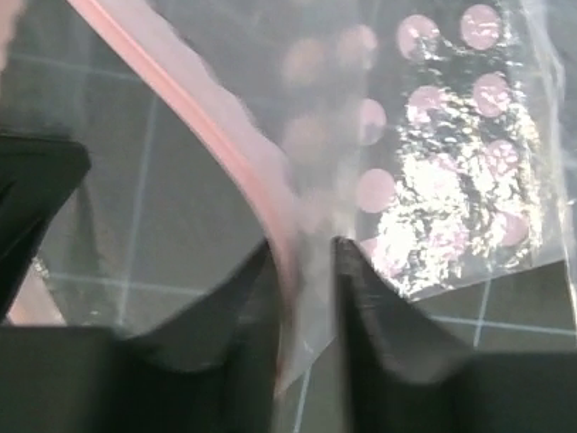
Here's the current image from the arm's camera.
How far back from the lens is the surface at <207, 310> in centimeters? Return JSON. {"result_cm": 9.5}
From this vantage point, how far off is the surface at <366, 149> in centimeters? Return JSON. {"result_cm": 31.0}
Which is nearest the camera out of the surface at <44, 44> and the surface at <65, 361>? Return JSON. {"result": "surface at <65, 361>"}
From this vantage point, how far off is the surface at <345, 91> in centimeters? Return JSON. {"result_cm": 30.4}
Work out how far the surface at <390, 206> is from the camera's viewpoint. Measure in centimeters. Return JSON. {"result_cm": 31.7}
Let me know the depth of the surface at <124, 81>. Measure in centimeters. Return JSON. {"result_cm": 28.7}
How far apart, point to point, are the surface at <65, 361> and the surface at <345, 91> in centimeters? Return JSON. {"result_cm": 28.4}
